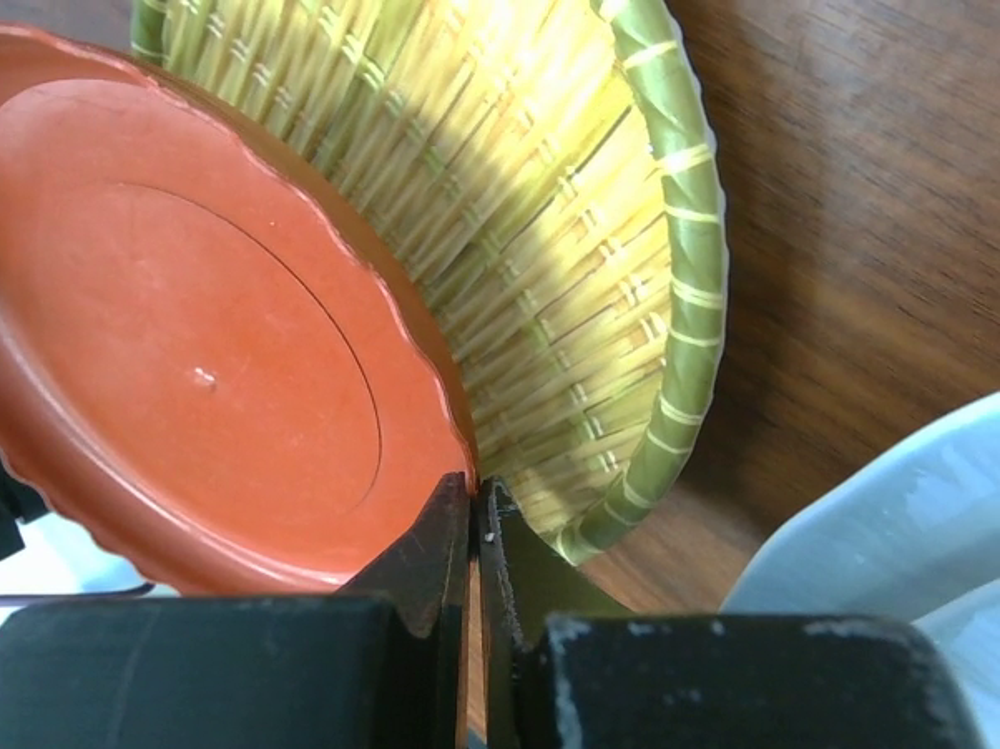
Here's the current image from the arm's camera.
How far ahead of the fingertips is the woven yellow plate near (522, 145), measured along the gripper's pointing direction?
About 1.3 inches along the axis.

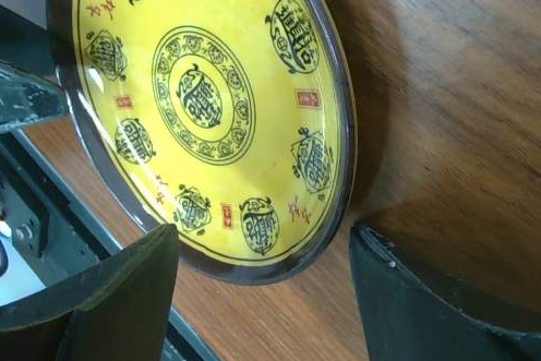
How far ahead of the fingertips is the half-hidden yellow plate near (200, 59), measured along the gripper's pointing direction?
About 2.1 inches along the axis.

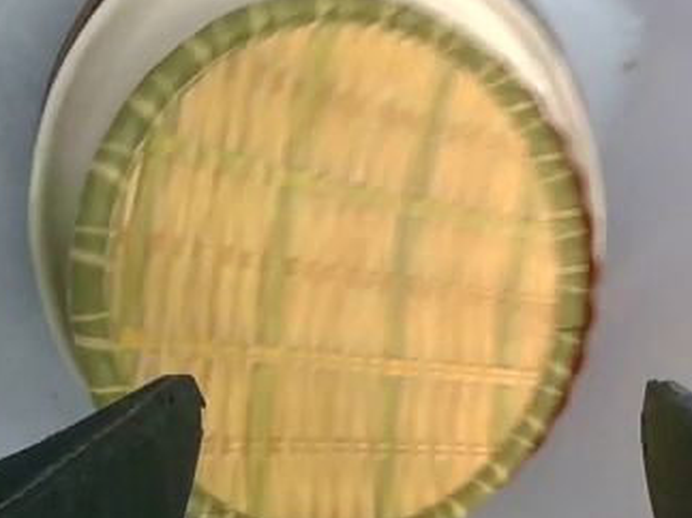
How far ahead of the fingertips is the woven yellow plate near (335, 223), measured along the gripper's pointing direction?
About 4.3 inches along the axis.

